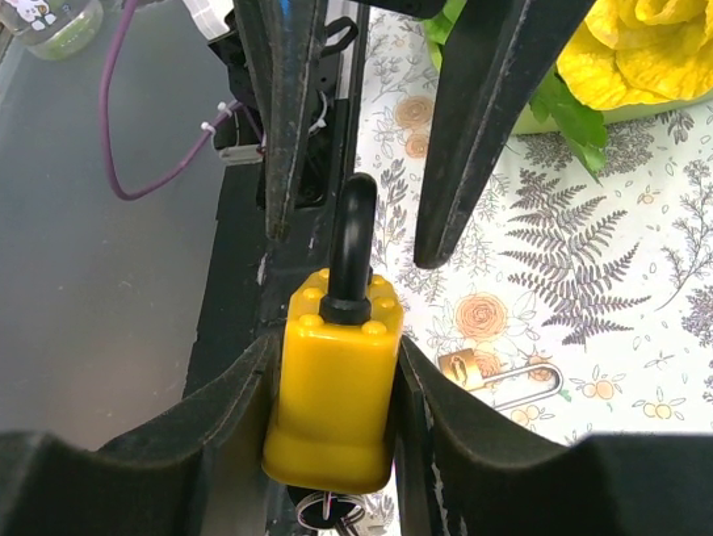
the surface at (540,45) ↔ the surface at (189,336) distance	41 centimetres.
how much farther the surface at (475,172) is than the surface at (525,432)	4 centimetres.
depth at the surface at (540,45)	11 centimetres.
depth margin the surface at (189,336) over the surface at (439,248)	33 centimetres.
